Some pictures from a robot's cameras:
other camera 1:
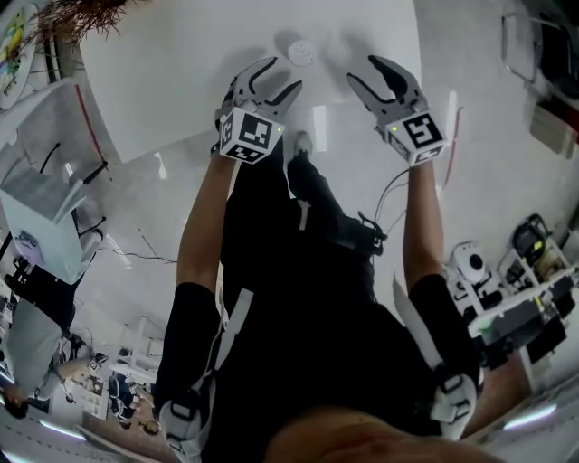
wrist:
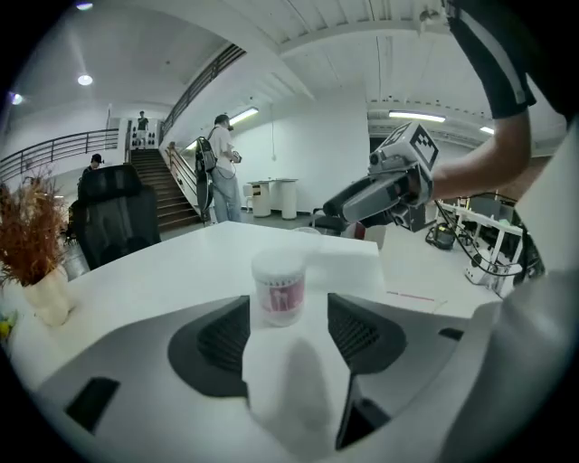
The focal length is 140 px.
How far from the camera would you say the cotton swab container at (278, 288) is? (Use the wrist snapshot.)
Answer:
Roughly 115mm.
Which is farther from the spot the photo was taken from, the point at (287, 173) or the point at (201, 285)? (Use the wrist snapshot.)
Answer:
The point at (287, 173).
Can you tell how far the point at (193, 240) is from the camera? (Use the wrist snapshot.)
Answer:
Roughly 378mm.
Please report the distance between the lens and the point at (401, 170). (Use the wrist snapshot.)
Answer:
Roughly 129mm.
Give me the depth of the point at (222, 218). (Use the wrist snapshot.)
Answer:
Roughly 1570mm.
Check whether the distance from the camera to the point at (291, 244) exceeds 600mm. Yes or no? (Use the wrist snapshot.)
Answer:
No.
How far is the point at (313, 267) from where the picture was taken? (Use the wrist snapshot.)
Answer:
Roughly 259mm.
